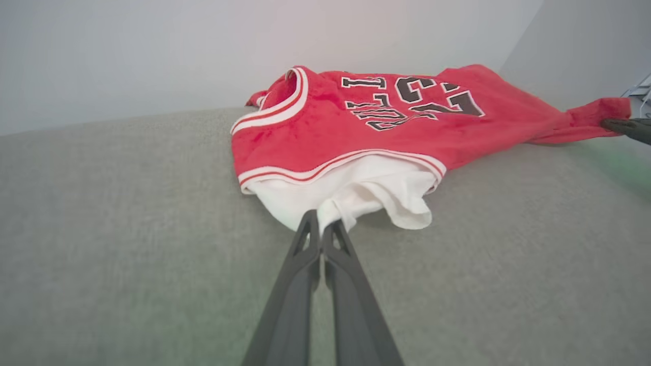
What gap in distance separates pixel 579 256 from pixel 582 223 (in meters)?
0.04

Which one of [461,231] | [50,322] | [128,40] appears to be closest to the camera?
[50,322]

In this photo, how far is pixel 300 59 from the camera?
40.3cm

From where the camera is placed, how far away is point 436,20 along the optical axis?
1.415 ft

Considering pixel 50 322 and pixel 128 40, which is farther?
pixel 128 40

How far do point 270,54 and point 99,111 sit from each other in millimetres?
269

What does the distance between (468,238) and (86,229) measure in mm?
274

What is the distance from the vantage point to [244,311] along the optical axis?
0.14 metres

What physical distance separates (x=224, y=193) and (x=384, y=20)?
0.38 metres

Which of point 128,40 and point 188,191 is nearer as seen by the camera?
point 188,191

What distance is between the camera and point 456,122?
10.88 inches

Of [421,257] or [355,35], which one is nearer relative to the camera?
[421,257]

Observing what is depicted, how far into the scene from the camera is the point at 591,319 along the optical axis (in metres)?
0.16

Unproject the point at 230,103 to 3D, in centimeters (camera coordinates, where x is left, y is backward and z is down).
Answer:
(15.8, -41.8, -12.1)

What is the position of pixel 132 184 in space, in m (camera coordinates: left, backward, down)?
(0.152, -0.194, 0.007)

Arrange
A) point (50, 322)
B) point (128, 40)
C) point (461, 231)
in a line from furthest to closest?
point (128, 40) > point (461, 231) > point (50, 322)

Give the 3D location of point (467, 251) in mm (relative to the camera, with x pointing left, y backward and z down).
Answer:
(-103, -178, 55)

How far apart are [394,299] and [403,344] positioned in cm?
2.4

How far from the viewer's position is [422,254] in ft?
0.57

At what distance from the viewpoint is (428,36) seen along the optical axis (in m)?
0.45

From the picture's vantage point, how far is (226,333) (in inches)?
5.31

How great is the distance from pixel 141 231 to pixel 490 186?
0.925 feet

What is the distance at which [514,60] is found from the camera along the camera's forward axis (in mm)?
566
